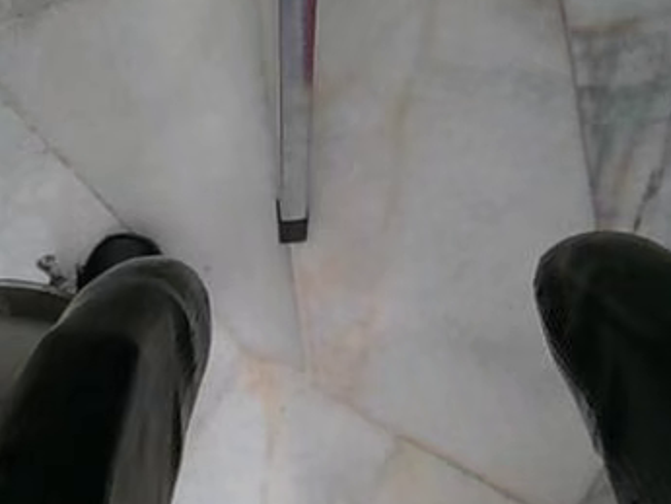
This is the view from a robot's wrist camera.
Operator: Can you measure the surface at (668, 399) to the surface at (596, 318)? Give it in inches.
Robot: 0.6 inches
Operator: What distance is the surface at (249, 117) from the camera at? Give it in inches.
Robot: 24.3 inches
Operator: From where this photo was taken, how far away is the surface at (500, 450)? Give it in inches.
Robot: 26.7 inches
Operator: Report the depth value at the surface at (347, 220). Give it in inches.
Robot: 25.2 inches
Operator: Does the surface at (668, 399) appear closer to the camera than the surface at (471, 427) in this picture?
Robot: Yes
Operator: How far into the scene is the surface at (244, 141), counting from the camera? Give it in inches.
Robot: 24.4 inches
